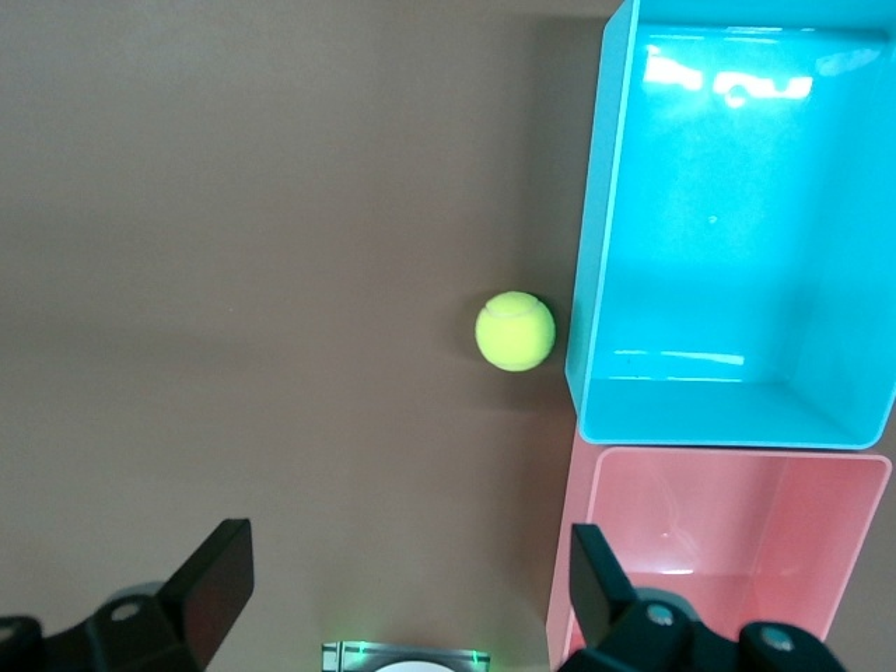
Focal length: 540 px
Operator: Not the length, the width: how wide is the tennis ball near <514, 325>? In m, please.
Robot: Maybe 0.067 m.
Operator: Which sits in front relative to the camera, the tennis ball near <514, 325> or the pink bin near <751, 532>?
Robot: It looks like the tennis ball is nearer.
Operator: How far into the scene is the blue bin near <735, 300>, counting from the camera? In m, please.
Robot: Close to 0.484 m.
